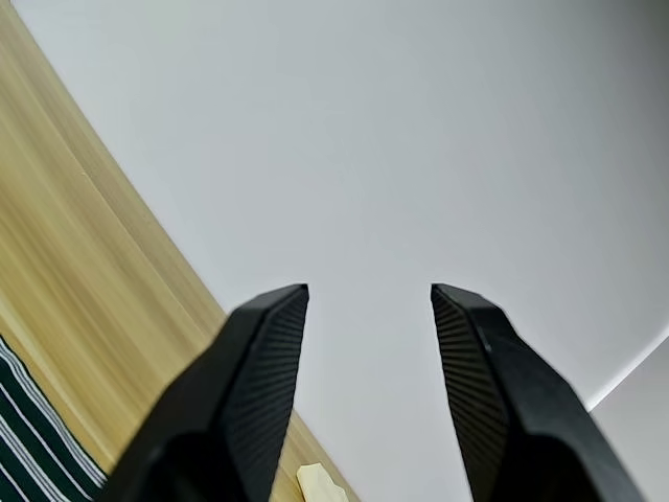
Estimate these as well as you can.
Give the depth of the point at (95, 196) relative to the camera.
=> 523 millimetres.
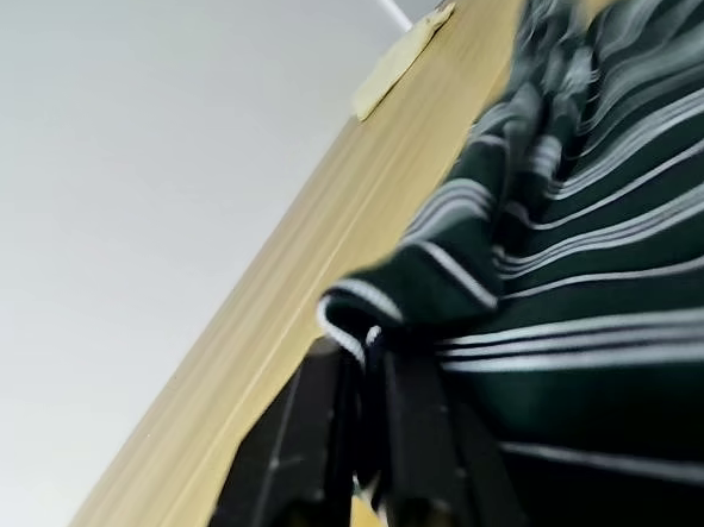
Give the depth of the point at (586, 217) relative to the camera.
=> 100 millimetres.
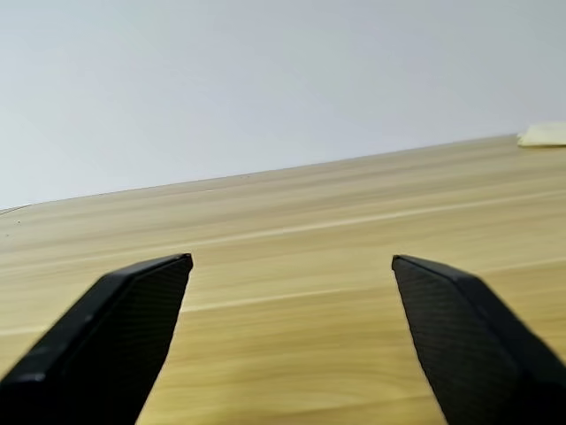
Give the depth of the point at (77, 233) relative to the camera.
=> 376 millimetres.
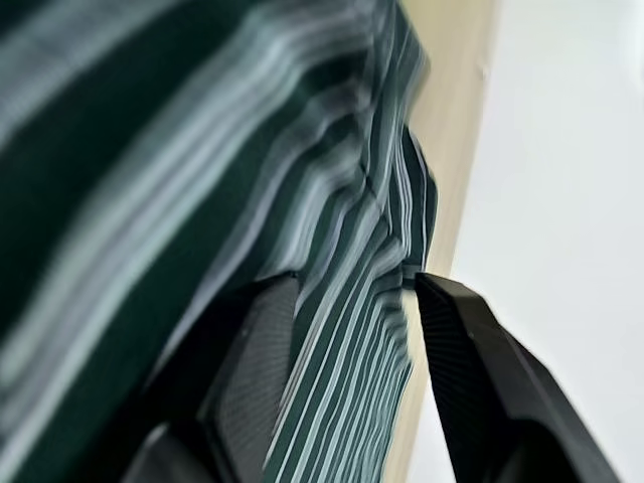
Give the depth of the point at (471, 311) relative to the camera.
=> 68 millimetres.
